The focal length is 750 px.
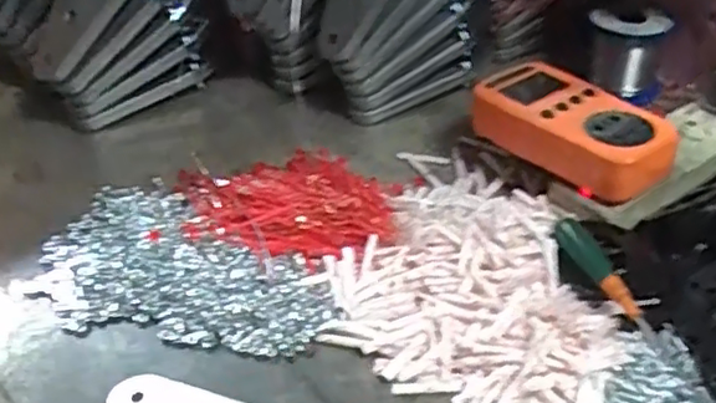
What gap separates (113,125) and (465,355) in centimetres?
35.0

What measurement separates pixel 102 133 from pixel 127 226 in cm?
13.9

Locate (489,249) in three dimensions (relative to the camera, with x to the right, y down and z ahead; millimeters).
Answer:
(74, 27, 426)

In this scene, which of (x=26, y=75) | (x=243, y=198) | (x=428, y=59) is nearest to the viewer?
(x=243, y=198)

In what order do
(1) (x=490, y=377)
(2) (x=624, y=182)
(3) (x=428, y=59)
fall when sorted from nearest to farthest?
(1) (x=490, y=377)
(2) (x=624, y=182)
(3) (x=428, y=59)

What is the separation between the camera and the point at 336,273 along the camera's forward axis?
0.446m

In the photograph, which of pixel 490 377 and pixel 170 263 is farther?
pixel 170 263

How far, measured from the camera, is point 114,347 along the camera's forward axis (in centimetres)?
42.6

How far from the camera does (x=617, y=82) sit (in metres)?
0.567

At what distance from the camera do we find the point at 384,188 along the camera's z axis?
50.0cm

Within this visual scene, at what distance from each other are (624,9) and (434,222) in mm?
270

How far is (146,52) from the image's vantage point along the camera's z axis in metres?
0.525

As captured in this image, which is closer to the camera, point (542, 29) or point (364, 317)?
point (364, 317)

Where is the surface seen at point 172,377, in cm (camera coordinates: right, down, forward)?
(-9.8, 9.3, 39.9)

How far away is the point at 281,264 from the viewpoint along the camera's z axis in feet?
1.503

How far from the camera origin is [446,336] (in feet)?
1.317

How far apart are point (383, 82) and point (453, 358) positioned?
0.234 m

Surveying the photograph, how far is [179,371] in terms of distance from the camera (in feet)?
1.318

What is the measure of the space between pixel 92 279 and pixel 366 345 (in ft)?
0.581

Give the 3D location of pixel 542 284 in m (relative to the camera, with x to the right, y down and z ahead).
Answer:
(0.100, 0.045, 0.407)

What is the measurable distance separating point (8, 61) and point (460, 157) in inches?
17.14

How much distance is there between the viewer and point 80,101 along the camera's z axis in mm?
573

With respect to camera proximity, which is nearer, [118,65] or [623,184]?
[623,184]
